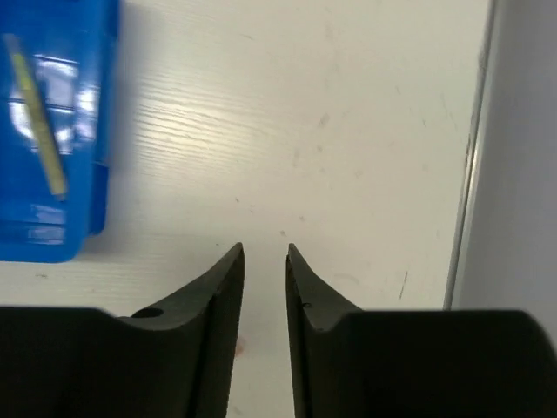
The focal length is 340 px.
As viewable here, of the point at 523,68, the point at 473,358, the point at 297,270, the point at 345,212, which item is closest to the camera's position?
the point at 473,358

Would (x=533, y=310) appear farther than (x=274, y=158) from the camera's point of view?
Yes

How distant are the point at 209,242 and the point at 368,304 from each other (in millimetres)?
171

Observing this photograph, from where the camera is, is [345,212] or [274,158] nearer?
[274,158]

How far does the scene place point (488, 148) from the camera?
37.2 cm

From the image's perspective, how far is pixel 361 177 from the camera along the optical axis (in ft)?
1.077

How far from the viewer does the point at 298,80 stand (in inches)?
11.92

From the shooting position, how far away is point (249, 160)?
0.298 meters

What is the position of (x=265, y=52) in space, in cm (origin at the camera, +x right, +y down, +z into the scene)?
(-1.1, -14.0, 29.3)

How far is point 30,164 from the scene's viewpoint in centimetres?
25.1

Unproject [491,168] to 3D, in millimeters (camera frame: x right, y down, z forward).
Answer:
(237, -51, 377)

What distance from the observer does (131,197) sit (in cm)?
27.6

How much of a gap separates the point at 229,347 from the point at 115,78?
0.240m

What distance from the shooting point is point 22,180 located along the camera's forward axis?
25.0 centimetres

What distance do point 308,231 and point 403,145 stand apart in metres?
0.128

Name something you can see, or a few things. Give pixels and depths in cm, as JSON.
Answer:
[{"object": "tray", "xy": [87, 87], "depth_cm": 19.0}, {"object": "pale-yellow stick", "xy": [39, 113], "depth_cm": 24.8}]

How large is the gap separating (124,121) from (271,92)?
0.125 meters

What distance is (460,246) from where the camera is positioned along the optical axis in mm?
375
